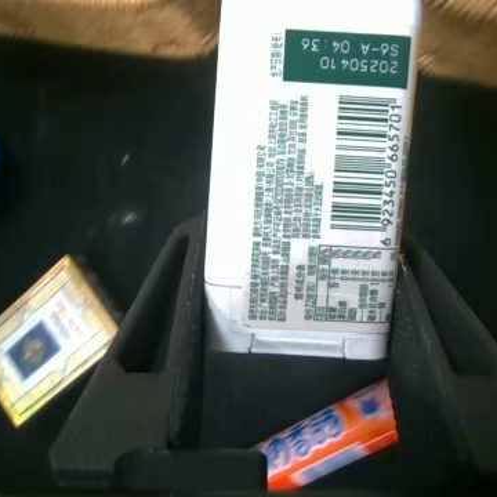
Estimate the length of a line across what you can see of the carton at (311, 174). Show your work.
True span ≈ 4.7 cm
Edges: (212, 168), (402, 180)
Span in pixels = √((402 - 212)² + (180 - 168)²) = 190 px
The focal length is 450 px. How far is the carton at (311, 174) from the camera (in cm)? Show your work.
Distance = focal length × true span / span in pixels = 450 × 4.7 / 190 = 11.1 cm
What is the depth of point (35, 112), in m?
0.289
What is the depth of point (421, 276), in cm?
11.6
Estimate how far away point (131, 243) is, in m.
0.274
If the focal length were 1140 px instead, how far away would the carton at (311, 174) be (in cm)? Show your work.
Distance = focal length × true span / span in pixels = 1140 × 4.7 / 190 = 28.2 cm
